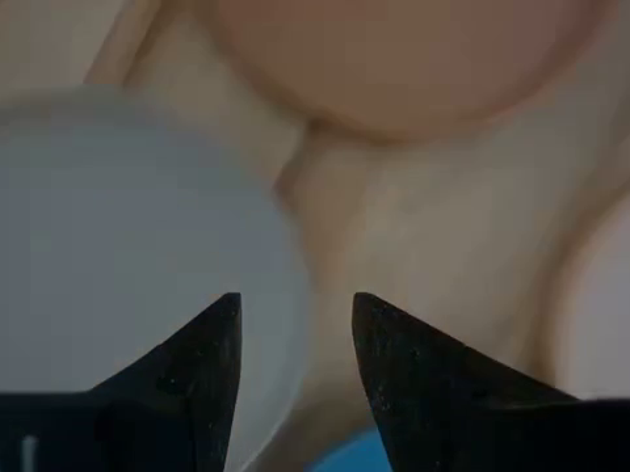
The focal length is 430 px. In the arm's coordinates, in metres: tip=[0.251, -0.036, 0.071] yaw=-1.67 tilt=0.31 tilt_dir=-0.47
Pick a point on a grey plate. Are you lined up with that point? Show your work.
Grey plate: at (63, 249)
Going straight down, the gripper lands at: (266, 271)
Error right in the image: about -0.087 m
Error up in the image: about 0.011 m
Image right, in the arm's axes = (cos(yaw), sin(yaw)) = (cos(-1.67), sin(-1.67)) = (-0.099, -0.995)
Image up, in the arm's axes = (-sin(yaw), cos(yaw)) = (0.995, -0.099)
Move = error right * image right + error up * image up = -0.087 * (-0.099, -0.995) + 0.011 * (0.995, -0.099) = (0.020, 0.085) m
Goal = tip + move = (0.251, -0.036) + (0.020, 0.085) = (0.271, 0.049) m
Distance to move = sqrt(0.020^2 + 0.085^2) = 0.087 m
Lined up (within 0.02 m)? 0.087 >= 0.02, so no
